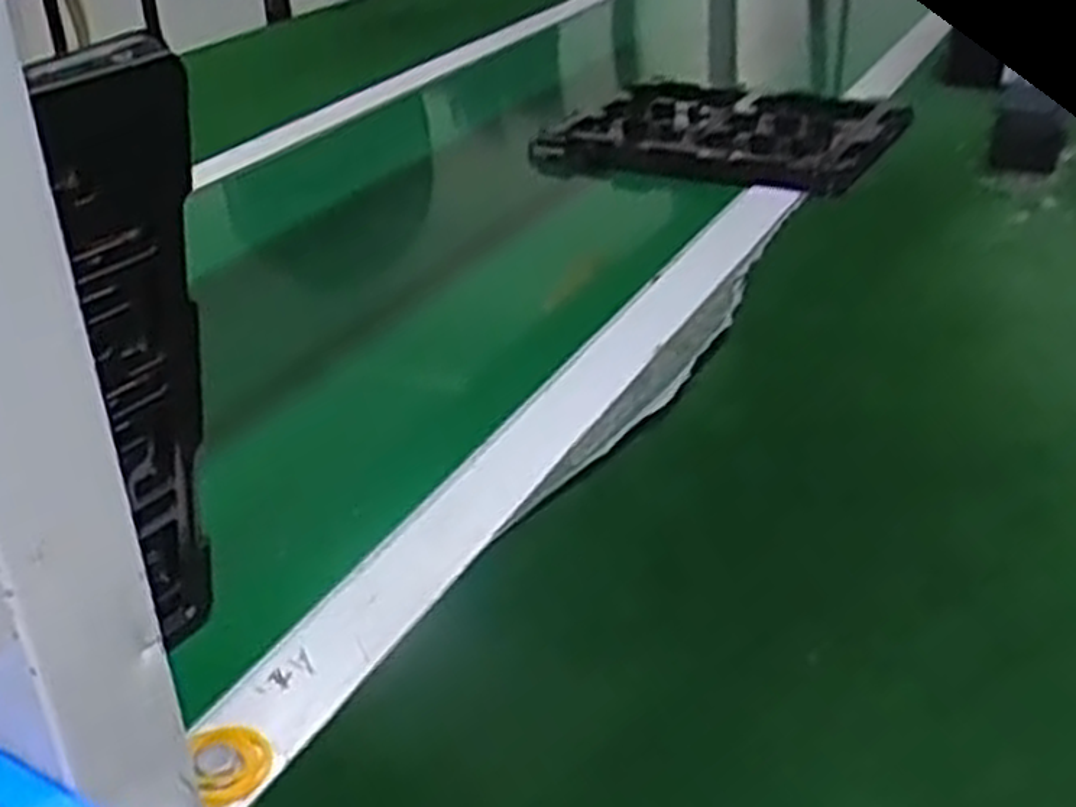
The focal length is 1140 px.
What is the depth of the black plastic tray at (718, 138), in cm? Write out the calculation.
Endpoints: (553, 126), (883, 152)
Actual size ~ 27.0 cm
Apparent size = sqrt((883 - 553)**2 + (152 - 126)**2) = 331 px
Depth = focal length * actual size / apparent size = 1140 * 27.0 / 331 = 93.0 cm
